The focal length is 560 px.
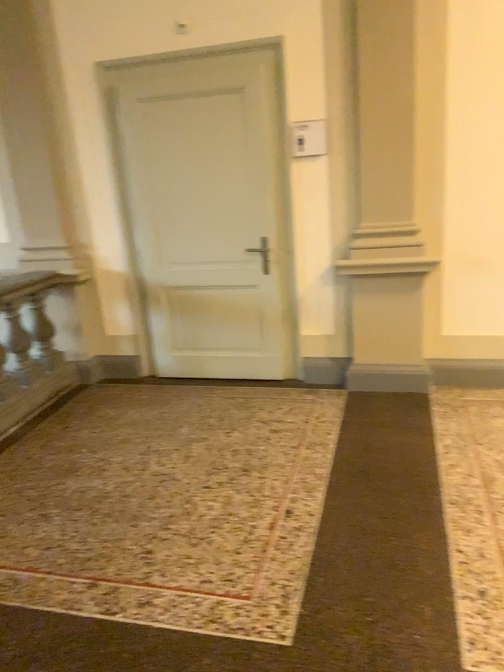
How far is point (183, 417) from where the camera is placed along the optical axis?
3646 millimetres

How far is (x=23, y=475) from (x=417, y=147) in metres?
3.04

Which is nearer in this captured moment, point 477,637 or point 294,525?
point 477,637

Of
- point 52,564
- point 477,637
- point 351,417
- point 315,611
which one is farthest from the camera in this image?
point 351,417

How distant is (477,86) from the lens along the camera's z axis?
3271 mm

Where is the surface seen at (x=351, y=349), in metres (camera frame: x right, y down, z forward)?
(0.70, 0.14, 3.85)

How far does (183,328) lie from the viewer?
4211 millimetres

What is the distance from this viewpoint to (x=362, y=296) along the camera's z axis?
373 cm

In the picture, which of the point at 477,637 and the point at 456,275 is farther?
the point at 456,275

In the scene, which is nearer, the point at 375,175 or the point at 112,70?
the point at 375,175

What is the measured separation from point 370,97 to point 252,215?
1.05m

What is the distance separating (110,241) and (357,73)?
2075mm

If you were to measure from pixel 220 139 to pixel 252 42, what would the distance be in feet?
2.02

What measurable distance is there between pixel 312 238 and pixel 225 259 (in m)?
0.63

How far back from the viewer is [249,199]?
3795mm

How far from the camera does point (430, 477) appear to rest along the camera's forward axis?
273cm

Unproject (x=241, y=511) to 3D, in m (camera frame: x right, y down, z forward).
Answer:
(-0.04, 0.86, 2.60)

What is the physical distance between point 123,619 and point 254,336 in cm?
236

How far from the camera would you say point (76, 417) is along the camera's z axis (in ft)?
12.4

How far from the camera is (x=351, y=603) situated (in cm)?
200

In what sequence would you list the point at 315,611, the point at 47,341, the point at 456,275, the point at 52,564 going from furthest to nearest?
1. the point at 47,341
2. the point at 456,275
3. the point at 52,564
4. the point at 315,611

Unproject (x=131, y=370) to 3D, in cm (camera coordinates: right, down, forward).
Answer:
(-95, 33, 444)

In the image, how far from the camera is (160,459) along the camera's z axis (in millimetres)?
3139
